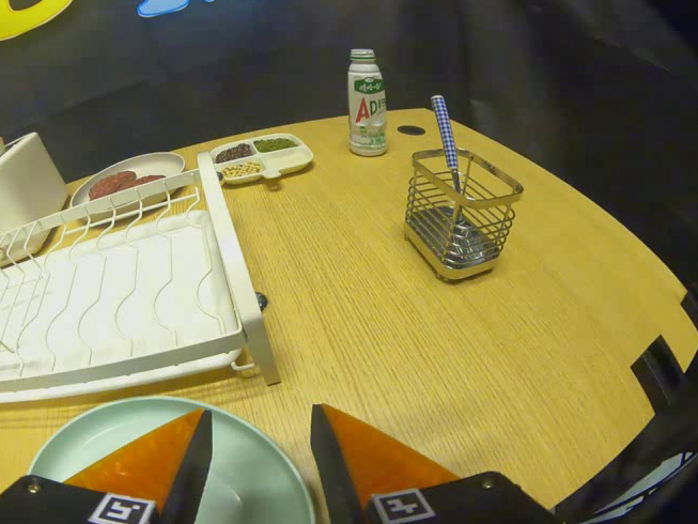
What's the depth to pixel (42, 455)? About 131 millimeters
Compute the depth of pixel (157, 301) in camera coordinates. About 296 millimeters
How far off is pixel (155, 102) from whoever took this picture? About 608 millimeters
